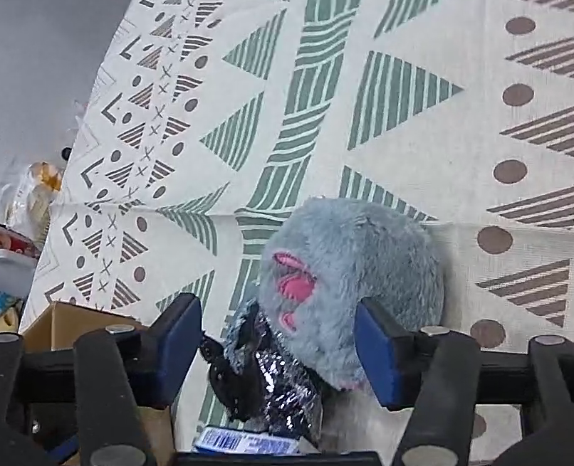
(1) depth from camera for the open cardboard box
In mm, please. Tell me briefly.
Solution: I'd estimate 356 millimeters.
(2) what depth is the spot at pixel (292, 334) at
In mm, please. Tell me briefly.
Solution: Maybe 252 millimeters.
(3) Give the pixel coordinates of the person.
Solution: The camera can't see the person from here.
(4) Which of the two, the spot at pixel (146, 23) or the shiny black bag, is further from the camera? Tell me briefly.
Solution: The spot at pixel (146, 23), I'd say.
